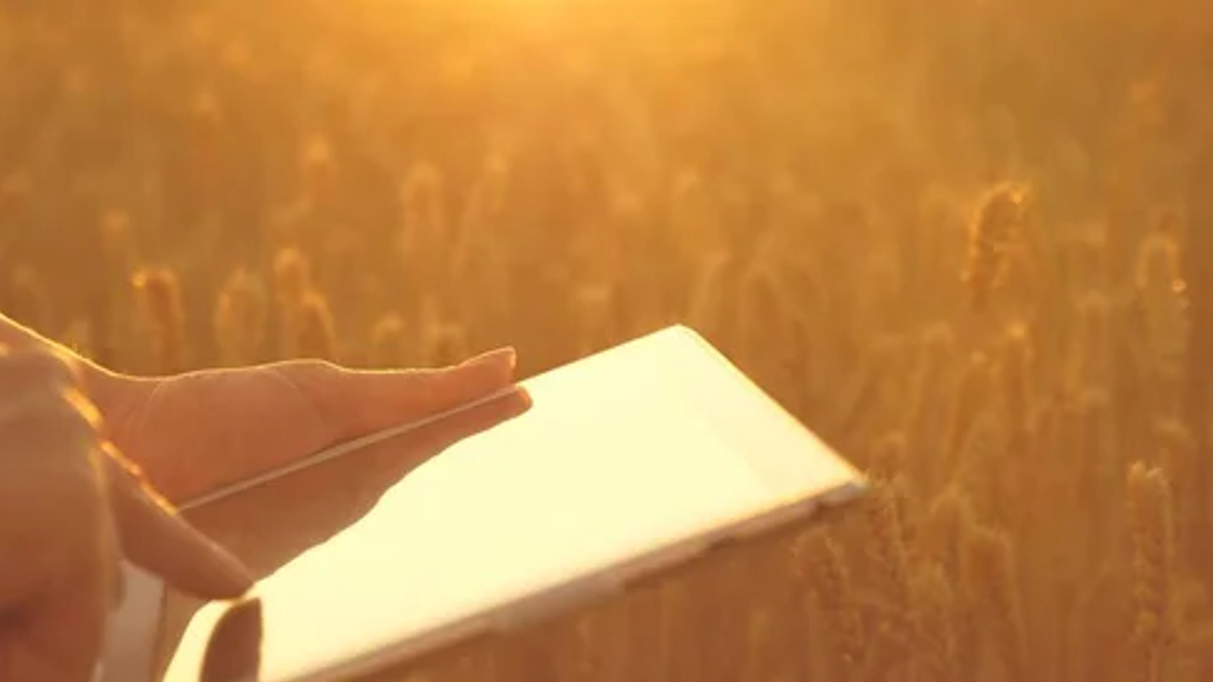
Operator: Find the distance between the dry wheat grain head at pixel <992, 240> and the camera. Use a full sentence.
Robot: The distance between the lens and the dry wheat grain head at pixel <992, 240> is 5.3 ft.
